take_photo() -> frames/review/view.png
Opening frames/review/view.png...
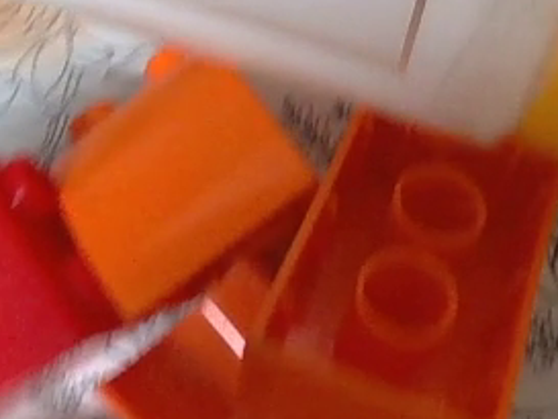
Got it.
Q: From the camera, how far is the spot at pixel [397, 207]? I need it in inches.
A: 4.2 in.
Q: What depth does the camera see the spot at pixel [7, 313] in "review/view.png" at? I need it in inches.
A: Maybe 4.3 in.
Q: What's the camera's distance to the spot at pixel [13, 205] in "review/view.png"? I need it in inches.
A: The spot at pixel [13, 205] in "review/view.png" sits about 4.4 in away.
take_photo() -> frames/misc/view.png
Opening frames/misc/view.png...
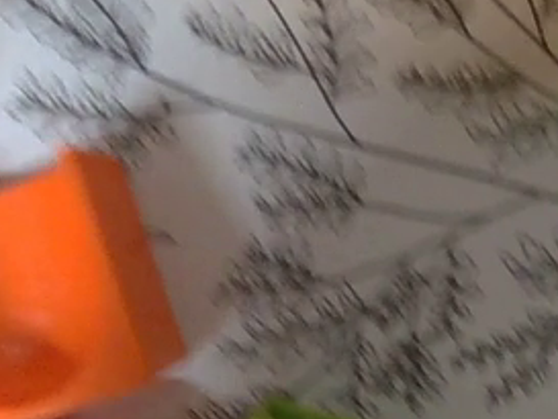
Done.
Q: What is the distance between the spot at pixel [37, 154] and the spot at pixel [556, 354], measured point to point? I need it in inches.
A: approx 3.2 in
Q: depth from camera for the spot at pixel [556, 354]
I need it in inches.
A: Estimated at 4.4 in.
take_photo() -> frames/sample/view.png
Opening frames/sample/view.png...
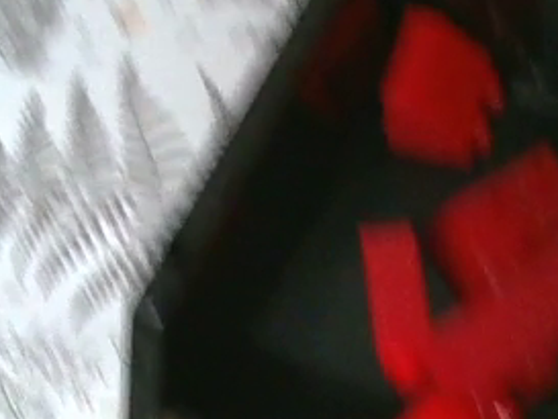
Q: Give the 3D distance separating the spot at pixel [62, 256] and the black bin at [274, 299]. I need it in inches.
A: It's about 3.2 in.
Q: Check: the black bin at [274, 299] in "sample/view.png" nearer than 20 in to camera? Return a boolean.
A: True
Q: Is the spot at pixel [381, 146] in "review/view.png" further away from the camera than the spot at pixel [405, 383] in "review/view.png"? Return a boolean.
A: True
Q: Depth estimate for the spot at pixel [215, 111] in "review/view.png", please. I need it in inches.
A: Close to 4.3 in.
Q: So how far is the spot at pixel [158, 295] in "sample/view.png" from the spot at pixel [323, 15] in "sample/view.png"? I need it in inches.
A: Close to 3.3 in.
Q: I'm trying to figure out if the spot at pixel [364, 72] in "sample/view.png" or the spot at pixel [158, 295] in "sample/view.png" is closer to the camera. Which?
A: Closer: the spot at pixel [158, 295] in "sample/view.png"
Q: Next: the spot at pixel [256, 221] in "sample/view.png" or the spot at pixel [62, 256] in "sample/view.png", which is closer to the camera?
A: That's the spot at pixel [256, 221] in "sample/view.png".
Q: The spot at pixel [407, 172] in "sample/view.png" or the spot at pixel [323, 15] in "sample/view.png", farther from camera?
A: I think the spot at pixel [407, 172] in "sample/view.png".
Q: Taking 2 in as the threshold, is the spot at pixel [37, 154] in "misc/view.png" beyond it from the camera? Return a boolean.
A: True
